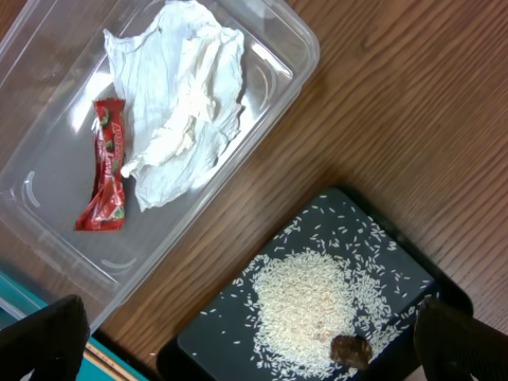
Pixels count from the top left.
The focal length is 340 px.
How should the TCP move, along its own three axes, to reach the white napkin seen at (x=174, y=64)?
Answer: 74mm left, 44mm up, 272mm forward
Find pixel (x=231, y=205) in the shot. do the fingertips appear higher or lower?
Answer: Lower
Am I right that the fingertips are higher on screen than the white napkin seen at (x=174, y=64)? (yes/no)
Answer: No
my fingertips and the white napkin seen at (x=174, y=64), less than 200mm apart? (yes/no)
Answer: No
